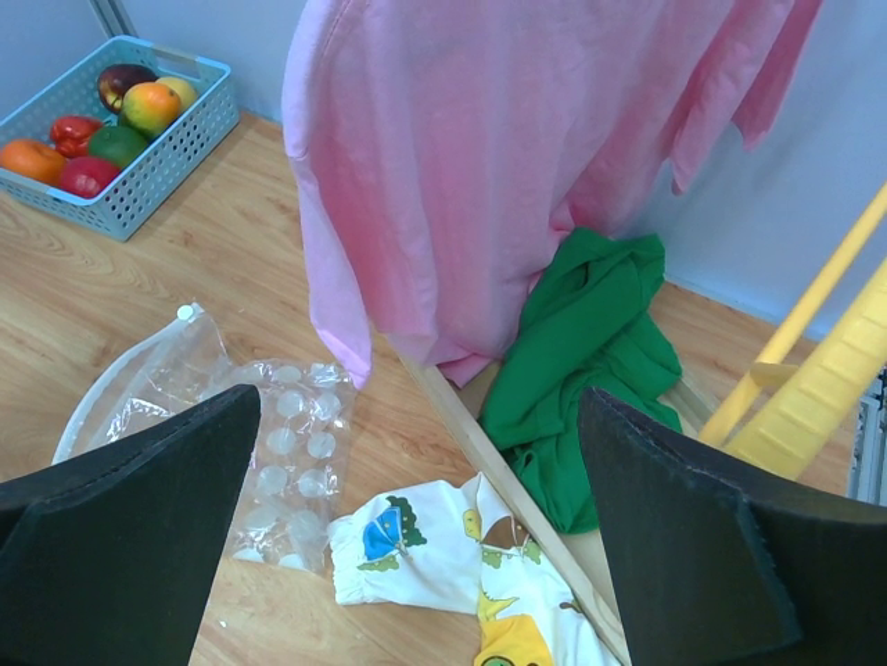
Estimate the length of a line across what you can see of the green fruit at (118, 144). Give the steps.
Actual size ~ 5.3 cm
Edges: (111, 161), (126, 126)
Size in the image = sqrt((126 - 111)**2 + (161 - 126)**2) = 38 px
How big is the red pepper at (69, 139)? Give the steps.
Actual size ~ 5.8 cm
Edges: (62, 153), (82, 117)
Size in the image = sqrt((82 - 62)**2 + (153 - 117)**2) = 41 px
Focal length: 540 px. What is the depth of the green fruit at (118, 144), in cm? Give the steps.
Depth = focal length * actual size / size in the image = 540 * 5.3 / 38 = 75.3 cm
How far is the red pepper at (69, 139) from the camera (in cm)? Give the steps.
Depth = focal length * actual size / size in the image = 540 * 5.8 / 41 = 76.4 cm
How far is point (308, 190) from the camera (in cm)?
26.9
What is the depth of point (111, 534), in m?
0.08
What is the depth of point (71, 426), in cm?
45.7
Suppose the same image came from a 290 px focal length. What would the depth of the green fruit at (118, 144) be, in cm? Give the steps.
Depth = focal length * actual size / size in the image = 290 * 5.3 / 38 = 40.4 cm
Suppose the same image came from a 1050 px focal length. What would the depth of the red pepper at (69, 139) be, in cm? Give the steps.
Depth = focal length * actual size / size in the image = 1050 * 5.8 / 41 = 148.5 cm
